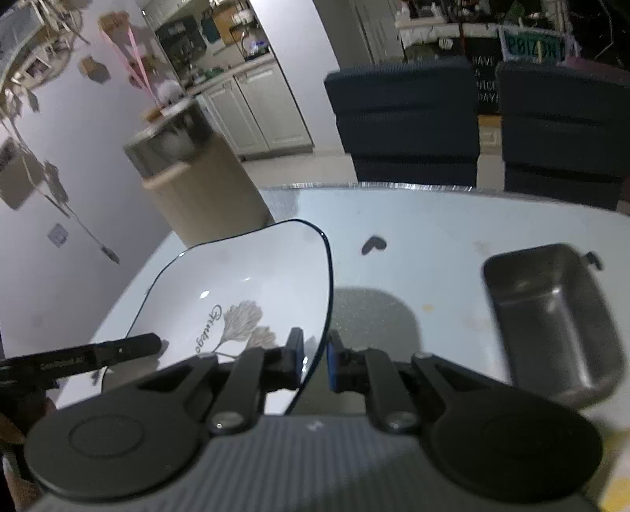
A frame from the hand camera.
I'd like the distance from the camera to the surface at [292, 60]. about 174.4 cm
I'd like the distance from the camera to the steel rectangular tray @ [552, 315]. about 20.4 cm
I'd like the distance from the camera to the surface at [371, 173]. about 87.7 cm
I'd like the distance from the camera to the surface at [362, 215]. about 39.4 cm
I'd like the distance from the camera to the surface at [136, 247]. about 79.8 cm
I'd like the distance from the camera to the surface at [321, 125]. about 208.4 cm
